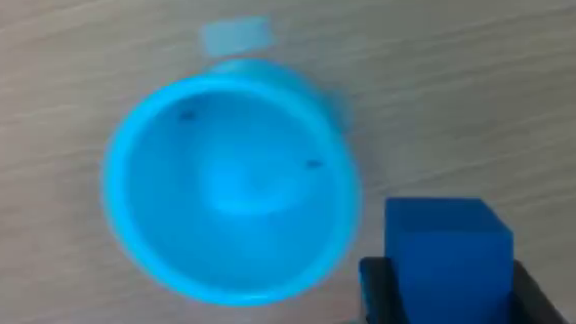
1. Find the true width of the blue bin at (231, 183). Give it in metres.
0.104 m
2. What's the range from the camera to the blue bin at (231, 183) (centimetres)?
32.6 cm
